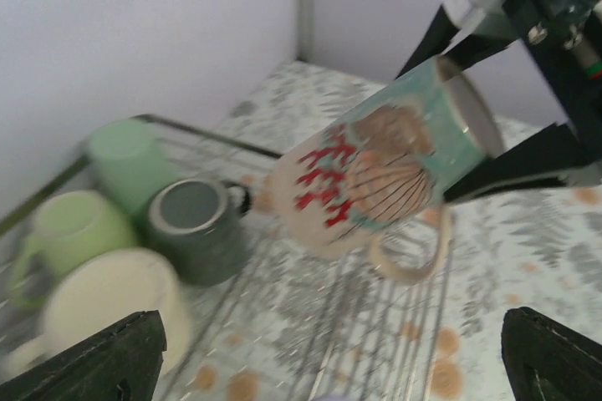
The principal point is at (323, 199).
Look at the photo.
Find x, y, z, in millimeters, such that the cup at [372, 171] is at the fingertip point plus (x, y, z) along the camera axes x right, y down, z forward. (26, -50, 114)
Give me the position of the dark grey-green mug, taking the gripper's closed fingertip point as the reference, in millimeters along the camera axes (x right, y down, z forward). (-120, -7, 239)
